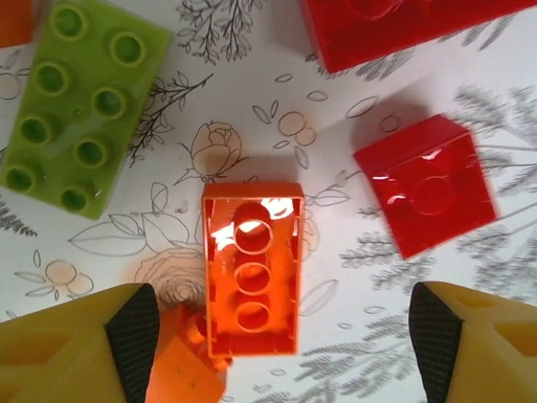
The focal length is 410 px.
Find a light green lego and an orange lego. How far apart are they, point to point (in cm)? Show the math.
Light green lego: at (98, 58), depth ≈ 11.0 cm
Orange lego: at (252, 220), depth ≈ 12.8 cm
Difference in the image plane ≈ 6.2 cm
Depth difference = 12.8 - 11.0 = 1.8 cm
Straight-line distance = sqrt(difference in the image plane^2 + depth difference^2) = sqrt(6.2^2 + 1.8^2) = 6.5 cm
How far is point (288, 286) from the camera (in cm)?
14.2
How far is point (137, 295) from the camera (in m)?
0.083
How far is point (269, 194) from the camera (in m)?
0.125
